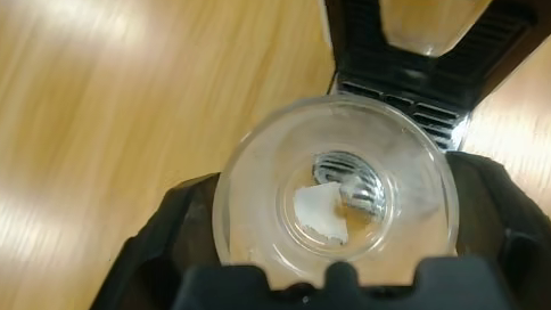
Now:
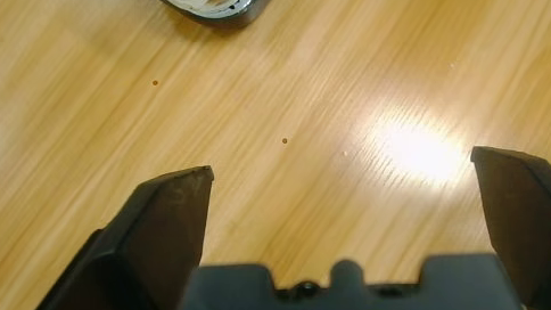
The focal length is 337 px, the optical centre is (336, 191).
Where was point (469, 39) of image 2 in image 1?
out of view
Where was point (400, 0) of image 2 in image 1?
out of view
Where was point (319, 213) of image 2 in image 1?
out of view
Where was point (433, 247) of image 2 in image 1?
out of view
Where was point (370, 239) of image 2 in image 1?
out of view
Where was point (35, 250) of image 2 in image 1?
out of view
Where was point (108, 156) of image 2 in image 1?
out of view
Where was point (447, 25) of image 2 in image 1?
out of view
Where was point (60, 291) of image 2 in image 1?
on the gripper
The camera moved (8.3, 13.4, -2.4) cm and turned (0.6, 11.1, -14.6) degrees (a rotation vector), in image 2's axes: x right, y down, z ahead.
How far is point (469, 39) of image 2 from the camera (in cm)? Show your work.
Match in image 1: out of view, so can't triangulate
Depth ~ 27.3 cm
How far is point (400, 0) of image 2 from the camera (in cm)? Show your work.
Match in image 1: out of view, so can't triangulate
Depth ~ 26.8 cm
